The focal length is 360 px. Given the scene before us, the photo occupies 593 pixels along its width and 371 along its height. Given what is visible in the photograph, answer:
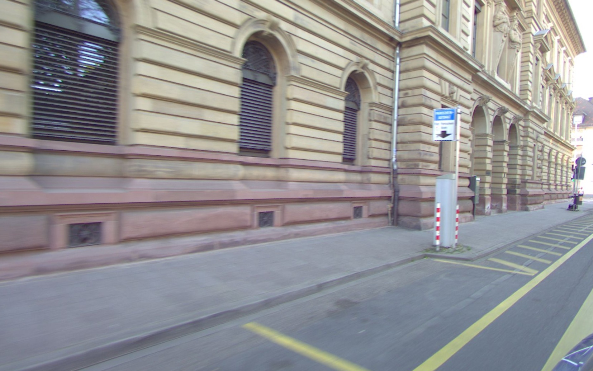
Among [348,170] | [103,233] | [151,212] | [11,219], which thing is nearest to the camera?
[11,219]

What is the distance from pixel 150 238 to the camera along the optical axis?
18.6 feet

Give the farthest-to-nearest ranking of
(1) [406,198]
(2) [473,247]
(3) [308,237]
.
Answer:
(1) [406,198] → (2) [473,247] → (3) [308,237]

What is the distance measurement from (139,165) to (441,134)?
21.8ft

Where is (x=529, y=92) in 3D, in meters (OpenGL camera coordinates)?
(13.46, 5.17, -20.93)

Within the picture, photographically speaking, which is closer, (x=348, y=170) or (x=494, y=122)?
(x=348, y=170)

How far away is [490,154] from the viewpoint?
1619cm

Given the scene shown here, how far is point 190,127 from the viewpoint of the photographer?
6.17 m

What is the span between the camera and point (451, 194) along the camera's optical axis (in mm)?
11992

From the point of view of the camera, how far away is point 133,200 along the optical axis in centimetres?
534

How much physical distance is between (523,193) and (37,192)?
23166 mm

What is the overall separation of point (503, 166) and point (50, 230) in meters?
19.4

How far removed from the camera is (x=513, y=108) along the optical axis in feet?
61.2

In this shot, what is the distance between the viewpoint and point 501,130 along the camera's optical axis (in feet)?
60.1

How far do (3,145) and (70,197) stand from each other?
0.96 meters

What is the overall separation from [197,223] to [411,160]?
732 centimetres

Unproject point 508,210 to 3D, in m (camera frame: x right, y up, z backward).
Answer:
(10.89, -1.21, -18.58)

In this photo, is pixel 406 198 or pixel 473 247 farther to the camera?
pixel 406 198

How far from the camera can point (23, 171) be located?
14.7 feet

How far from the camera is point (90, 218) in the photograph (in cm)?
503

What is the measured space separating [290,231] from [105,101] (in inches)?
171

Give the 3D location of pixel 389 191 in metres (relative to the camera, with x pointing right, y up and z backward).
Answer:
(2.81, -0.18, -10.86)
